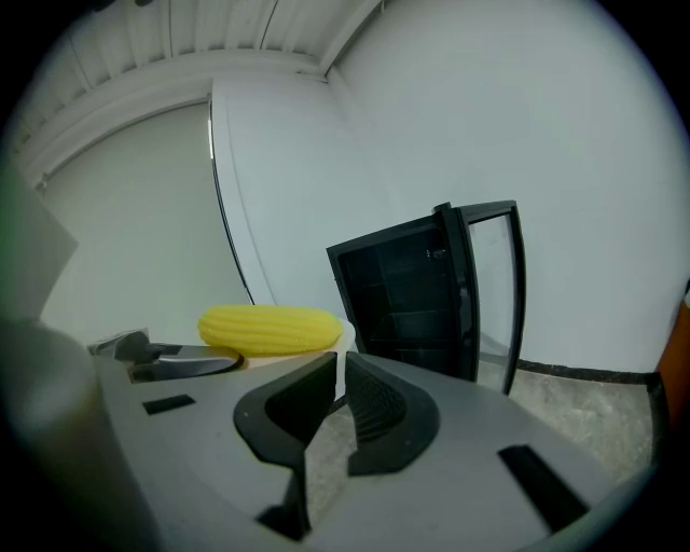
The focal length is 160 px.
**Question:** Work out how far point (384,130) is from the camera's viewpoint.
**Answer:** It's roughly 0.956m from the lens.

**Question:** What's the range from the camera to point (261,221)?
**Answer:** Approximately 0.798m.

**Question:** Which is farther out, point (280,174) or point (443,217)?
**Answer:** That's point (280,174).

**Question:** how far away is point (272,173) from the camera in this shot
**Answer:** I'd say 0.819m.

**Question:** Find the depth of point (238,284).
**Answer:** I'd estimate 0.918m.

